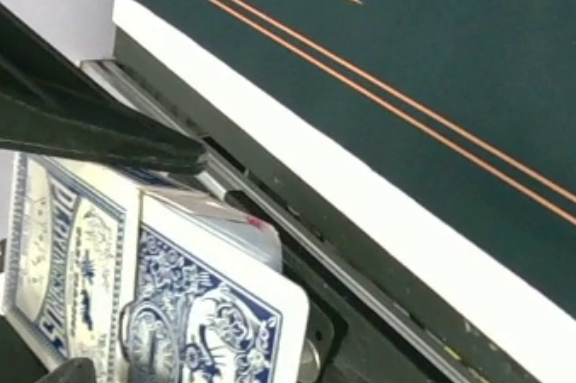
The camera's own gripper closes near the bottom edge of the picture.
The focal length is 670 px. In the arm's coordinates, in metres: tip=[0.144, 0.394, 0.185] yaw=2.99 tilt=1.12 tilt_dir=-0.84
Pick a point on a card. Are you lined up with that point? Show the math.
Card: pixel (212, 327)
Spot straight below the gripper: (208, 374)
Offset right in the picture ≈ 0.017 m
Offset up in the picture ≈ 0.017 m
Picture right, in the arm's axes = (cos(yaw), sin(yaw)) = (cos(2.99), sin(2.99)) = (-0.989, 0.151)
Picture up, in the arm's axes = (-sin(yaw), cos(yaw)) = (-0.151, -0.989)
Move = offset right * picture right + offset up * picture up = 0.017 * (-0.989, 0.151) + 0.017 * (-0.151, -0.989) = (-0.019, -0.014) m
Target = tip + move = (0.144, 0.394) + (-0.019, -0.014) = (0.125, 0.380) m
Length of the move = sqrt((-0.019)^2 + (-0.014)^2) = 0.024 m
Lined up (within 0.02 m)? 0.024 >= 0.02, so no
